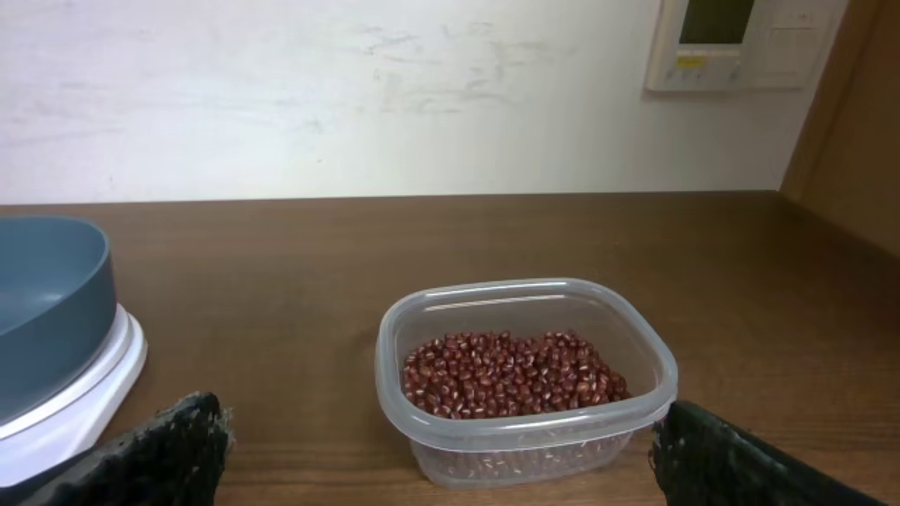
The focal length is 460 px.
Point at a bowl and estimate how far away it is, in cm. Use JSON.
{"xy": [495, 451], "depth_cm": 21.1}
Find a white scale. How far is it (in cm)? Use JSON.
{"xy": [58, 429], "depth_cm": 26.3}
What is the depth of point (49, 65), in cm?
50.8
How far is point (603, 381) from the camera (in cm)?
27.5
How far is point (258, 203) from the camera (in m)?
0.60
